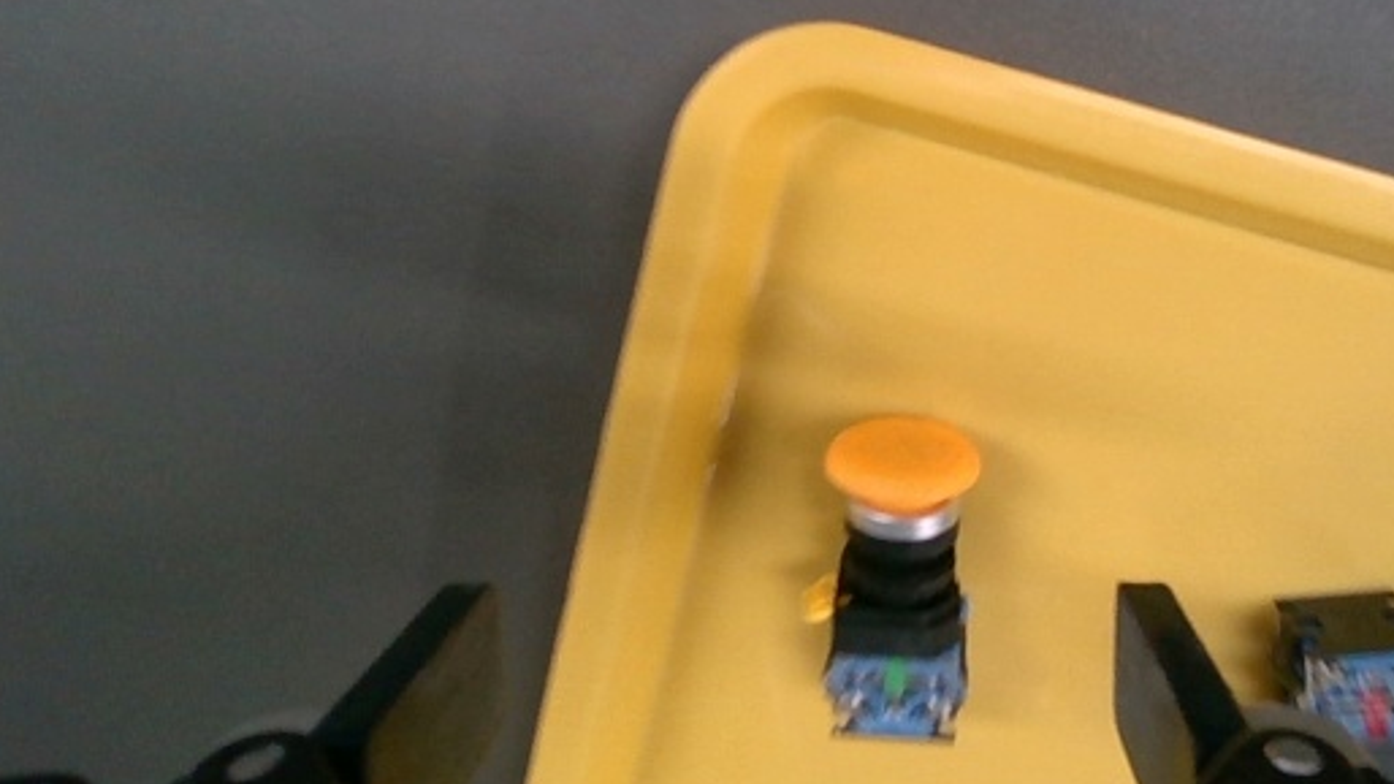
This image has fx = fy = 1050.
Question: Looking at the picture, would you say the yellow-capped button @ (907, 462) is left or right of the yellow tray @ (1248, 370)? Answer in JSON.
Answer: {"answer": "left"}

Question: Is the yellow-capped button @ (907, 462) too wide for gripper fingers that max out at 90 mm? Answer in JSON.
Answer: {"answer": false}

